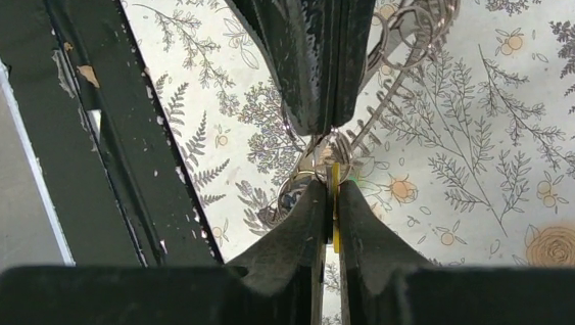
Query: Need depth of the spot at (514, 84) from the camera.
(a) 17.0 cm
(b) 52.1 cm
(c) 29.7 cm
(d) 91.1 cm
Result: c
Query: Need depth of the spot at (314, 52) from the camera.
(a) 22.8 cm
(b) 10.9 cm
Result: b
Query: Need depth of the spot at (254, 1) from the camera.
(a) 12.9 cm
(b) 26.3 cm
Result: a
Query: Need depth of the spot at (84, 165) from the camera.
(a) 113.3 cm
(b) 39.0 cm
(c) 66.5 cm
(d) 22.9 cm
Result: b
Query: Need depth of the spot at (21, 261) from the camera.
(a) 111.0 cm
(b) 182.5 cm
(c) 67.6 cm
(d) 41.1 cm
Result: d
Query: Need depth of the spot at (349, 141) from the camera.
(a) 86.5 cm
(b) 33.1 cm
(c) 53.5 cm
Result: b
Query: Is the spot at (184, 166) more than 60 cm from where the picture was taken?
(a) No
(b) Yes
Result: a
